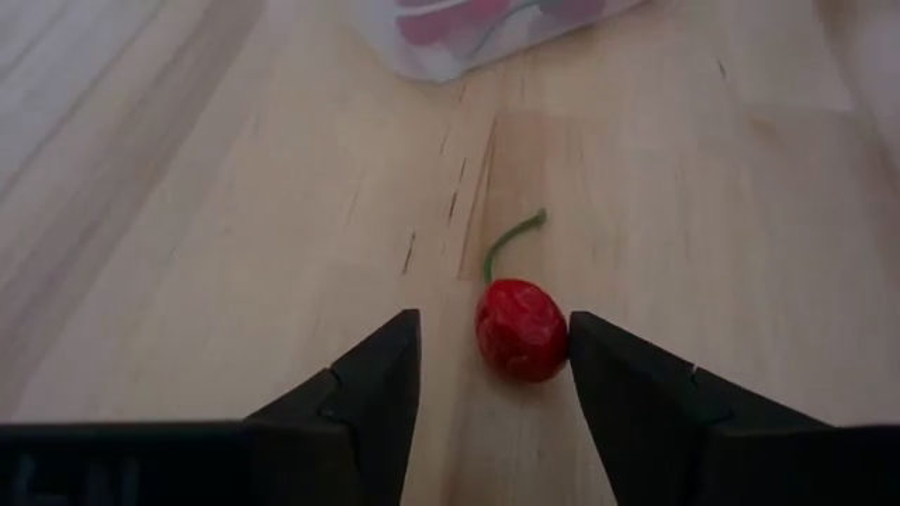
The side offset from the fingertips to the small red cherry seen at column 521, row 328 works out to 0.006 metres right.
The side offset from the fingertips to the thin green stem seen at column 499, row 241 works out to 0.004 metres right.
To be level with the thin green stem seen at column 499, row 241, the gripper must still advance 0.041 metres.
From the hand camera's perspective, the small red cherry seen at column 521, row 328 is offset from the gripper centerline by 0.003 metres up.
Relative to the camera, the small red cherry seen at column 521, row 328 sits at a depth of 0.106 metres.
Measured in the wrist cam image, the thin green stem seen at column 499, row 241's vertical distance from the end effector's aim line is 0.011 metres up.
